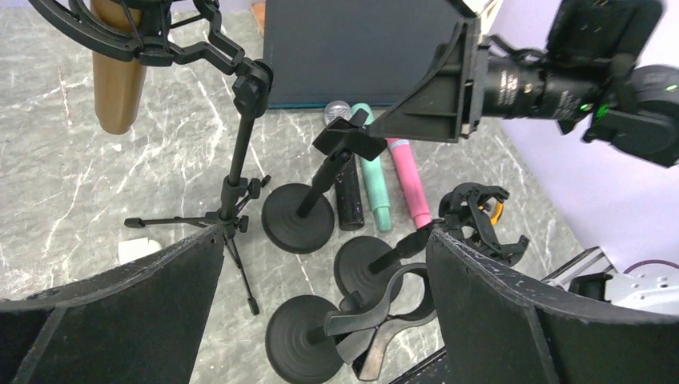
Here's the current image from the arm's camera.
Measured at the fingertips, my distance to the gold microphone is 20.2 cm.
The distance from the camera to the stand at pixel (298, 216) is 50.4 cm.
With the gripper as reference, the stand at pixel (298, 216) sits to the left.
